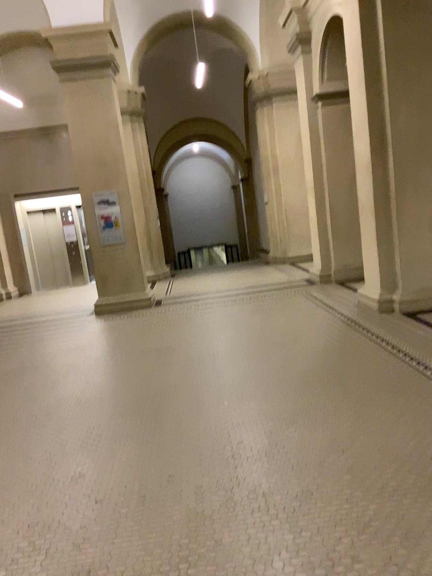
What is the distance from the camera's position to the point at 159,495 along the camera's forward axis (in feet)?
8.30

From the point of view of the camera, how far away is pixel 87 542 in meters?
2.23

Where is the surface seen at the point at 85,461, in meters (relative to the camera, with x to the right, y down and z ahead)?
(-0.81, 1.13, 3.00)

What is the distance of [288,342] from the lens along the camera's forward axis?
15.8 feet

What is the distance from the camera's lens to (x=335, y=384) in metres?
3.64

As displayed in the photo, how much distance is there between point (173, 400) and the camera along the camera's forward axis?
3781 millimetres

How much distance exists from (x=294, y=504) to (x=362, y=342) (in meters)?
2.48

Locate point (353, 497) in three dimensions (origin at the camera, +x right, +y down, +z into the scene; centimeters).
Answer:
(67, 104, 231)

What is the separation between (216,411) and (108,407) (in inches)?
36.5

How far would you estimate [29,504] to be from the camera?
2615 mm

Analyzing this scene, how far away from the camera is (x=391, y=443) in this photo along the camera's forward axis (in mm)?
2736

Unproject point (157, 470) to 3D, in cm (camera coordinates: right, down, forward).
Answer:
(-33, 110, 278)

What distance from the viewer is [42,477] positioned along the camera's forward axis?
2883 millimetres

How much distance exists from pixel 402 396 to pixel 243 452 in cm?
124

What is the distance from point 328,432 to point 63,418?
2.03 m

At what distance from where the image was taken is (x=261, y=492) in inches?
96.0
